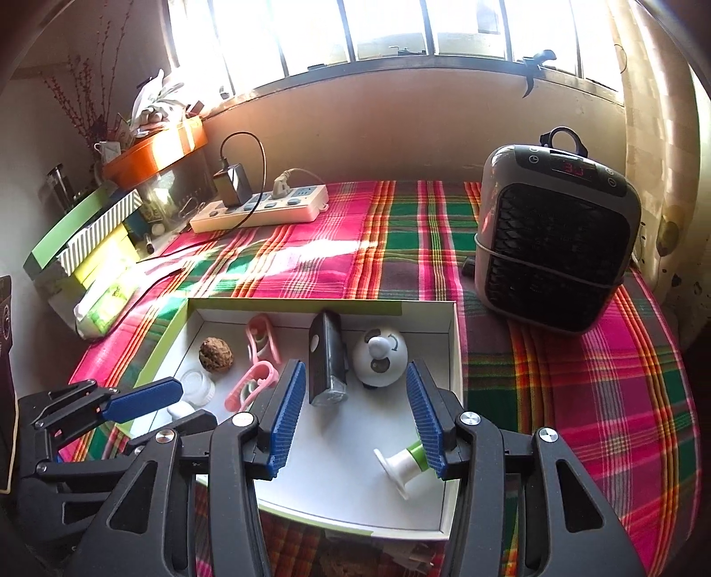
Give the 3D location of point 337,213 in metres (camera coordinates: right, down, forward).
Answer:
(-0.023, -0.119, 0.373)

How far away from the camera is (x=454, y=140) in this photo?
0.40 m

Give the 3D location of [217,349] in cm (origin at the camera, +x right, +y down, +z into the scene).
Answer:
(-10.6, 4.1, 19.2)

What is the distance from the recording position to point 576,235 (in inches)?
4.73

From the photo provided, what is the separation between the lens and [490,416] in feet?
0.49

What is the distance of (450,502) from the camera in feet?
0.34

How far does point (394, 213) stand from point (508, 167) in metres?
0.23

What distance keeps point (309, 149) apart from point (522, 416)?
0.55 m

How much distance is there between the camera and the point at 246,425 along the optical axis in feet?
0.24

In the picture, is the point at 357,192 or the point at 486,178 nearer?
the point at 486,178

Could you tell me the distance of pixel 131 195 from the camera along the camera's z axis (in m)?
0.37

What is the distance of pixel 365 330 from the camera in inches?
8.25

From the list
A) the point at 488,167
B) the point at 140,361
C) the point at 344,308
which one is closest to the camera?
the point at 488,167

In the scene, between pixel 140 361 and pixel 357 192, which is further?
pixel 357 192

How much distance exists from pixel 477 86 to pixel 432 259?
1.103 feet

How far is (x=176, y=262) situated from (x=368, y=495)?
41.4 cm

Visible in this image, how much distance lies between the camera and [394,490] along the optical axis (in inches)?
5.03

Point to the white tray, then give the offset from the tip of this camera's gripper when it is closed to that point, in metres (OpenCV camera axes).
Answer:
(338, 480), offset (-0.010, 0.073, 0.009)
